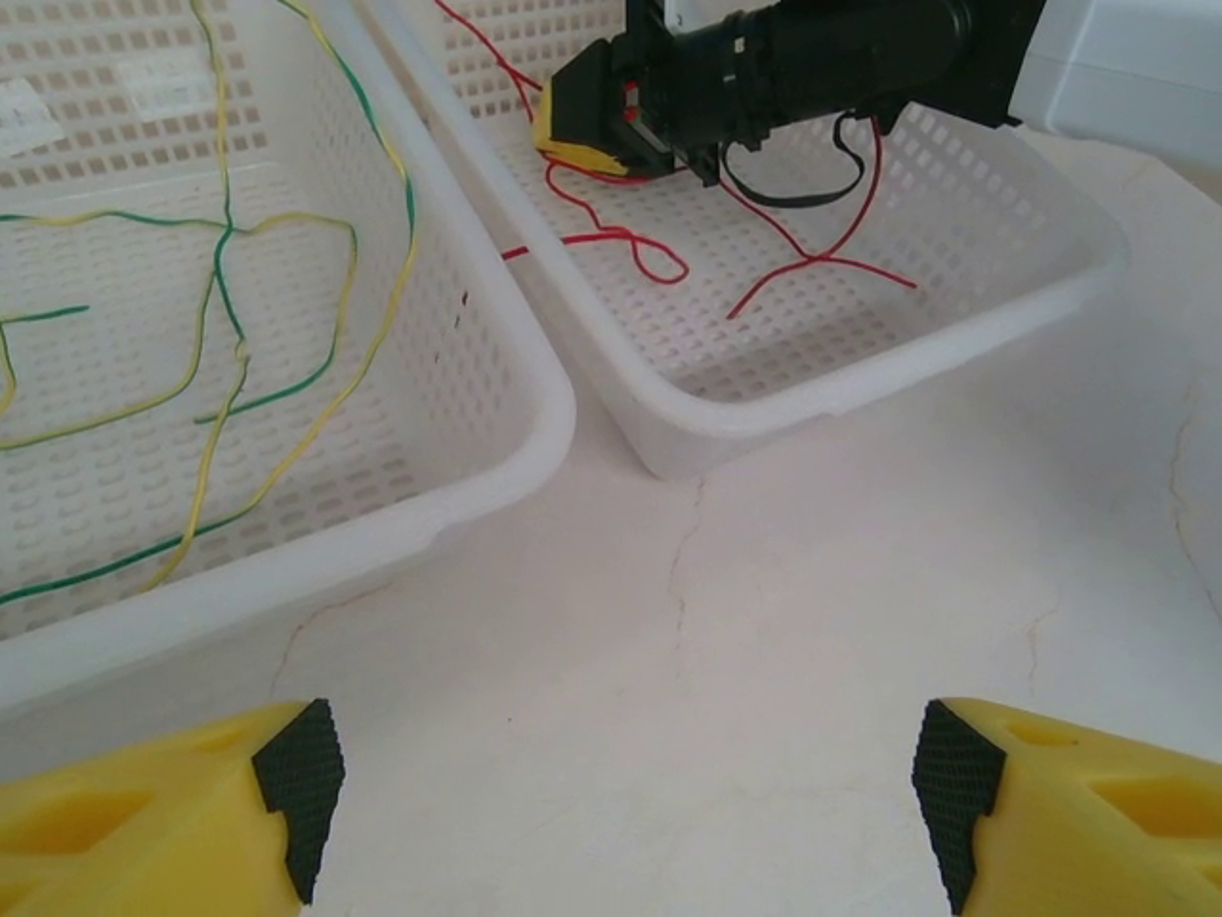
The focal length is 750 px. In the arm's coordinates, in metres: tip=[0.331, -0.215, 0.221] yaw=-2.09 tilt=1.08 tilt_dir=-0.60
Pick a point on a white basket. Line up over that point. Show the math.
White basket: at (1007, 249)
Going straight down, the gripper lands at: (536, 904)
Error right in the image ≈ 0.219 m
Error up in the image ≈ 0.282 m
Image right, in the arm's axes = (cos(yaw), sin(yaw)) = (cos(-2.09), sin(-2.09)) = (-0.496, -0.868)
Image up, in the arm's axes = (-sin(yaw), cos(yaw)) = (0.868, -0.496)
Move = error right × image right + error up × image up = 0.219 × (-0.496, -0.868) + 0.282 × (0.868, -0.496) = (0.136, -0.330) m
Goal = tip + move = (0.331, -0.215) + (0.136, -0.330) = (0.467, -0.545) m
Distance to move = √(0.136² + (-0.330)²) = 0.357 m
Lined up to begin with (within 0.02 m)? 0.357 ≥ 0.02, so no
